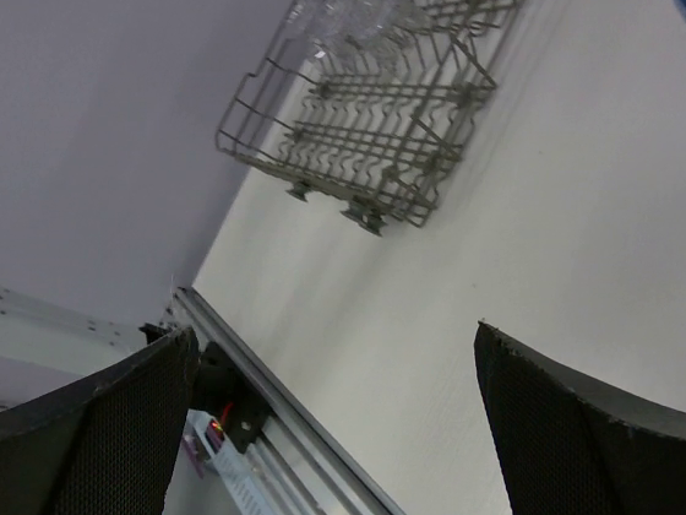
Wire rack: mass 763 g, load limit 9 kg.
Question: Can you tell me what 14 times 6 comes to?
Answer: It's 84

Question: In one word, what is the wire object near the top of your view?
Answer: Rack

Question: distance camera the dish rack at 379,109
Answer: 64.0 centimetres

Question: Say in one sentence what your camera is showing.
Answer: A wire rack holding some clear glassware sits on a pale surface, with two dark gripper fingers in the foreground and metal rails at the lower left.

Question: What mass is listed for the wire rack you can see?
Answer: 763 g

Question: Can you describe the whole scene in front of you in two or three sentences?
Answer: I'm looking at a tilted view of a plain whitish surface with a wire rack near the top, which has some clear glassware in it. Metal rails and some dark equipment are at the lower left, beside a grey wall or panel. My two dark, textured gripper fingers reach in from the bottom corners.

